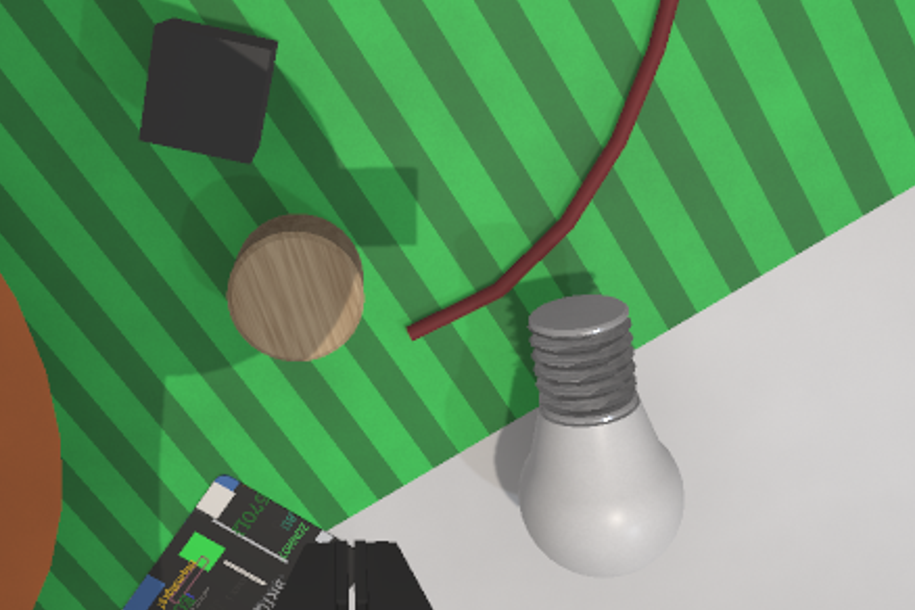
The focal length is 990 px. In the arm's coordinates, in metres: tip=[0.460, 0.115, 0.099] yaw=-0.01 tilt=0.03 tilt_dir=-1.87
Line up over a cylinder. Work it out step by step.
Cylinder: at (297, 289)
Where the gripper would land: (349, 302)
Error right in the picture ≈ -0.013 m
Error up in the picture ≈ 0.004 m
Picture right, in the arm's axes = (cos(yaw), sin(yaw)) = (cos(-0.01), sin(-0.01)) = (1.000, -0.010)
Picture up, in the arm's axes = (-sin(yaw), cos(yaw)) = (0.010, 1.000)
Move = error right * picture right + error up * picture up = -0.013 * (1.000, -0.010) + 0.004 * (0.010, 1.000) = (-0.013, 0.004) m
Goal = tip + move = (0.460, 0.115) + (-0.013, 0.004) = (0.447, 0.119) m
Distance to move = sqrt((-0.013)^2 + 0.004^2) = 0.014 m
Lined up already (within 0.02 m)? 0.014 < 0.02, so yes
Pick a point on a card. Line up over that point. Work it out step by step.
Card: at (205, 604)
Where the gripper would land: (349, 302)
Error right in the picture ≈ -0.046 m
Error up in the picture ≈ -0.104 m
Picture right, in the arm's axes = (cos(yaw), sin(yaw)) = (cos(-0.01), sin(-0.01)) = (1.000, -0.010)
Picture up, in the arm's axes = (-sin(yaw), cos(yaw)) = (0.010, 1.000)
Move = error right * picture right + error up * picture up = -0.046 * (1.000, -0.010) + (-0.104) * (0.010, 1.000) = (-0.047, -0.104) m
Goal = tip + move = (0.460, 0.115) + (-0.047, -0.104) = (0.413, 0.011) m
Distance to move = sqrt((-0.047)^2 + (-0.104)^2) = 0.114 m
Lined up already (within 0.02 m)? 0.114 >= 0.02, so no
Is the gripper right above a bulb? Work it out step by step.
Bulb: at (594, 446)
Where the gripper would land: (349, 302)
Error right in the picture ≈ 0.060 m
Error up in the picture ≈ -0.034 m
Picture right, in the arm's axes = (cos(yaw), sin(yaw)) = (cos(-0.01), sin(-0.01)) = (1.000, -0.010)
Picture up, in the arm's axes = (-sin(yaw), cos(yaw)) = (0.010, 1.000)
Move = error right * picture right + error up * picture up = 0.060 * (1.000, -0.010) + (-0.034) * (0.010, 1.000) = (0.060, -0.035) m
Goal = tip + move = (0.460, 0.115) + (0.060, -0.035) = (0.520, 0.080) m
Distance to move = sqrt(0.060^2 + (-0.035)^2) = 0.069 m
Lined up (within 0.02 m)? 0.069 >= 0.02, so no
